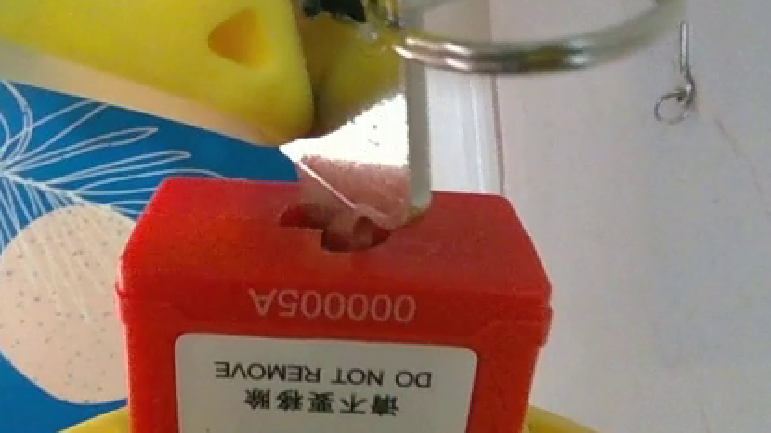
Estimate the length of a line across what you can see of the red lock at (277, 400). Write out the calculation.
Actual span ≈ 3.7 cm
Edges: (130, 392), (525, 415)
Apparent span = √((525 − 130)² + (415 − 392)²) = 396 px
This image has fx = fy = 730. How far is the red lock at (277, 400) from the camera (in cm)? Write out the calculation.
Depth = focal length × actual span ÷ apparent span = 730 × 3.7 ÷ 396 = 6.8 cm
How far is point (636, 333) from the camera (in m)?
0.368
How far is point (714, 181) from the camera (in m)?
0.281
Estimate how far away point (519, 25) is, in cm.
50.0
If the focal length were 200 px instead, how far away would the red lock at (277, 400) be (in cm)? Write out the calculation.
Depth = focal length × actual span ÷ apparent span = 200 × 3.7 ÷ 396 = 1.9 cm
